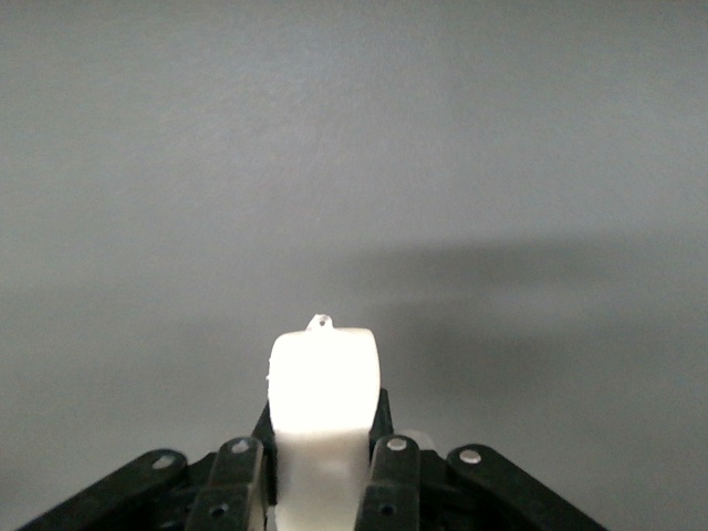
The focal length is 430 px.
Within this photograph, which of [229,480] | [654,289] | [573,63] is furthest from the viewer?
[654,289]

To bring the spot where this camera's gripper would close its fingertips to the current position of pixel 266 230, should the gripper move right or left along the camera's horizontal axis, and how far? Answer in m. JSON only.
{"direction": "left", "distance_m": 0.048}

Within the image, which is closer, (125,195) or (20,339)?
(125,195)

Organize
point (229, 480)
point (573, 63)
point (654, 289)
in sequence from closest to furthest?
point (229, 480)
point (573, 63)
point (654, 289)

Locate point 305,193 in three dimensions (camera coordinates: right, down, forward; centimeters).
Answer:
(-3.2, -4.8, 26.7)

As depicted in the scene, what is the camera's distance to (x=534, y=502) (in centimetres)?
9.4

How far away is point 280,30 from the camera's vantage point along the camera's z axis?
0.822 ft

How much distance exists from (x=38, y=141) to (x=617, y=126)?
356 mm

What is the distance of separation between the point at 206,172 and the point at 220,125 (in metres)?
0.030

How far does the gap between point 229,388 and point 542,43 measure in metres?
0.292

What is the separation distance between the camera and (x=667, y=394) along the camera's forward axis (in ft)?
0.922

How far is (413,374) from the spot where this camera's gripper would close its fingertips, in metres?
0.131

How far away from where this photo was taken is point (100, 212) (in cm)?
27.5

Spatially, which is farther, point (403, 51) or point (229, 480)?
point (403, 51)

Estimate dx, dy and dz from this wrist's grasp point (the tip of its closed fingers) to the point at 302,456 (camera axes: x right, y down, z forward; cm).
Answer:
(-0.6, -0.6, -3.5)

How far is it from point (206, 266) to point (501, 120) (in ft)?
0.673

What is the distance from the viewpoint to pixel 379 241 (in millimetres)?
271

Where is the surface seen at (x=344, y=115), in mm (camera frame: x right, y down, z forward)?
(-8, -93, 258)

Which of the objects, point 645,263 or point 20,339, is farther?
point 20,339

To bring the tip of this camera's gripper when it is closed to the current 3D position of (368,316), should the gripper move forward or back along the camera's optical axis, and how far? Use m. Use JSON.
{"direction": "forward", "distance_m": 0.116}

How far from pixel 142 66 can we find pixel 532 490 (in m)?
0.292

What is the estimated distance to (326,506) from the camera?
0.430ft

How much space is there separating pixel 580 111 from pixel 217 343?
0.886 feet

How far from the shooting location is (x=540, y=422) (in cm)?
28.9

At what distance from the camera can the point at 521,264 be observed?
0.269m

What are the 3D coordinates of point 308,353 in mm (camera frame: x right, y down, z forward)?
(-16, 27, 141)

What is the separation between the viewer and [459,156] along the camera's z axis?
259mm
